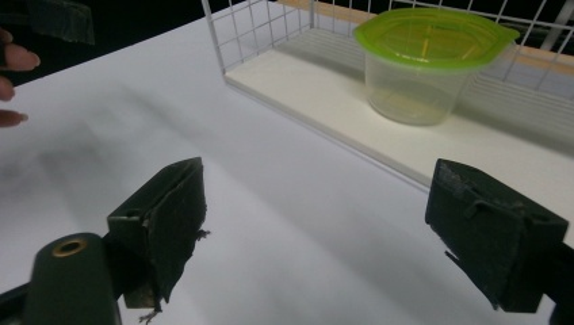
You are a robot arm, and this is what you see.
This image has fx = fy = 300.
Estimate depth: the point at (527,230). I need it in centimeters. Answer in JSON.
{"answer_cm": 6.0}
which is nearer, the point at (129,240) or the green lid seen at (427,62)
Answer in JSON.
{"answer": "point at (129,240)"}
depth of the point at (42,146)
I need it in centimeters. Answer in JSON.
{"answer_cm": 28.7}
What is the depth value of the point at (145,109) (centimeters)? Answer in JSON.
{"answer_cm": 32.0}
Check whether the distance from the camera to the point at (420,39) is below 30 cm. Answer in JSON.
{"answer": true}
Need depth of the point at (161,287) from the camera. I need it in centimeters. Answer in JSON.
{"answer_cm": 6.7}
